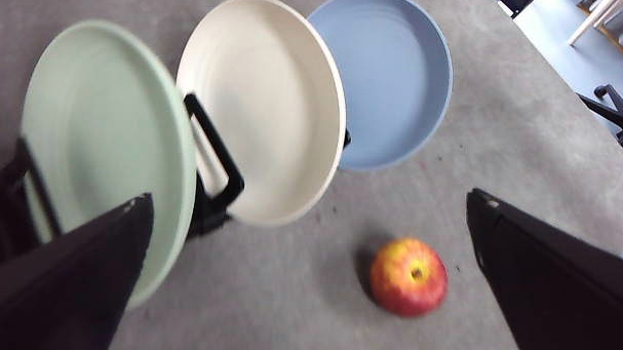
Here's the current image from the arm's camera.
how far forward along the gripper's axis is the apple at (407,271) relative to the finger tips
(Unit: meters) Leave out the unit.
0.250
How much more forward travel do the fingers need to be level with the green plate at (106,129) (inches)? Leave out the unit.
8.7
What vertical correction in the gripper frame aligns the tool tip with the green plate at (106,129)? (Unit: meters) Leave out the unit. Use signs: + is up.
-0.068
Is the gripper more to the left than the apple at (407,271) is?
yes
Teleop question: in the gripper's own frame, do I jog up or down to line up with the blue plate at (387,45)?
down
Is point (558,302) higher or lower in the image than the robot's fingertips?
lower
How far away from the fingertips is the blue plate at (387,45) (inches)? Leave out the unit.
16.1
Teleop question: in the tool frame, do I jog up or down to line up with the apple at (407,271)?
down
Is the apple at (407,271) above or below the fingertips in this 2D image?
below
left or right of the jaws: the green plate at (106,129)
left
